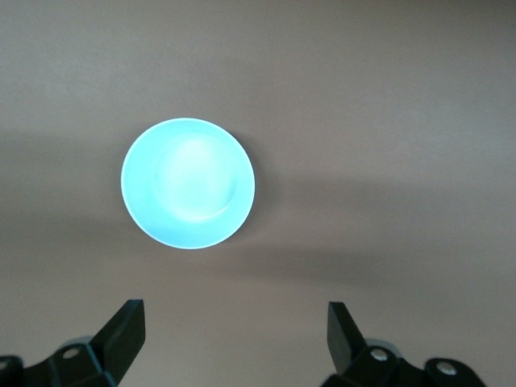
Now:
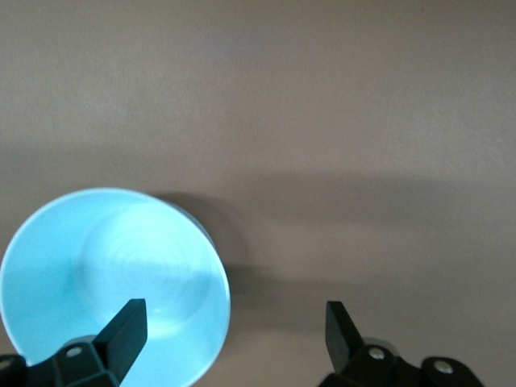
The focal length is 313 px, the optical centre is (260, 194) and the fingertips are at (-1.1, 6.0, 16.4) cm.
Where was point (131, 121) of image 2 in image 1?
[192, 81]
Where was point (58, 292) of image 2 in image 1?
[146, 185]
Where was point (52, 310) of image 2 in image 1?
[143, 195]
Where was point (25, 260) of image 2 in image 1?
[135, 161]
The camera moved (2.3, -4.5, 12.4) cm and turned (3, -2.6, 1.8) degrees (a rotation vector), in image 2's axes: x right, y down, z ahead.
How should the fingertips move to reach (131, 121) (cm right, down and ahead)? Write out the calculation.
Match in image 1: (192, 81)
Lens distortion: small
With the camera's turn undone = (192, 81) rotated by (-3, 2.6, -1.8) degrees = (205, 102)
Parallax in x = 205 - 131 = 74 px
Pixels from centre = 205 - 260 = -55 px
Depth = (focal length * move right - pixels from centre * move ahead) / parallax = (313 * 2.3 - (-55) * 12.4) / 74 = (719.9 - (-682)) / 74 = 1401.9 / 74 = 18.9 cm
Right of the camera = (x - centre x) * depth / focal length = (131 - 260) * 18.9 / 313 = -7.8 cm
Down from the camera = (y - centre y) * depth / focal length = (121 - 194) * 18.9 / 313 = -4.4 cm
Offset = (right, down, depth) - fingertips = (-7.8, -4.4, 18.9) - (-1.1, 6.0, 16.4) = (-6.7, -10.4, 2.5) cm
Is that point where the fingertips would close? no
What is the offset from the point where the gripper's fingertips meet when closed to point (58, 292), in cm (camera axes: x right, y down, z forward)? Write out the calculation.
Match in image 1: (146, 185)
Lens distortion: small
With the camera's turn undone = (146, 185) rotated by (-3, 2.6, -1.8) degrees = (162, 205)
Parallax in x = 162 - 58 = 104 px
Pixels from centre = 162 - 260 = -98 px
Depth = (focal length * move right - pixels from centre * move ahead) / parallax = (313 * 2.3 - (-98) * 12.4) / 104 = (719.9 - (-1215.2)) / 104 = 1935.1 / 104 = 18.6 cm
Right of the camera = (x - centre x) * depth / focal length = (58 - 260) * 18.6 / 313 = -12.0 cm
Down from the camera = (y - centre y) * depth / focal length = (292 - 194) * 18.6 / 313 = 5.8 cm
Offset = (right, down, depth) - fingertips = (-12.0, 5.8, 18.6) - (-1.1, 6.0, 16.4) = (-10.9, -0.2, 2.2) cm
Is that point where the fingertips would close? no
